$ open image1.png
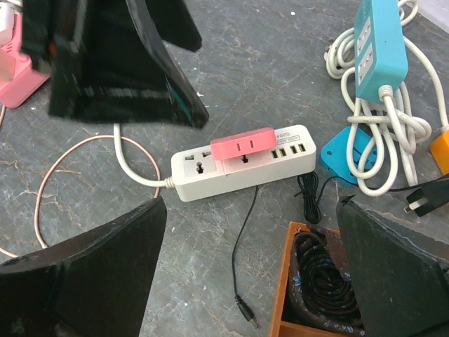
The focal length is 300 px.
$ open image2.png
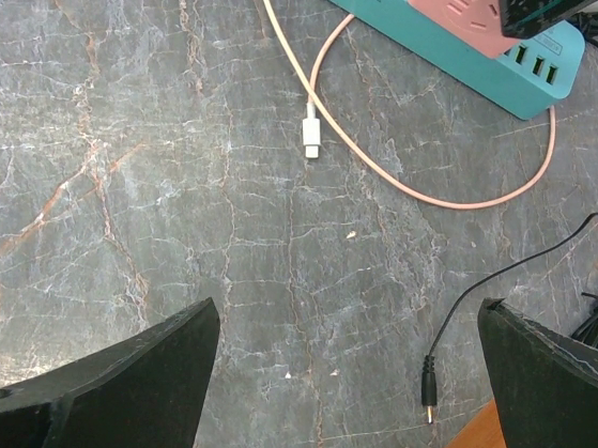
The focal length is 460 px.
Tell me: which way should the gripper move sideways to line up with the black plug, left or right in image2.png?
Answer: right
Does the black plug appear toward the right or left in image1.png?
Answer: right
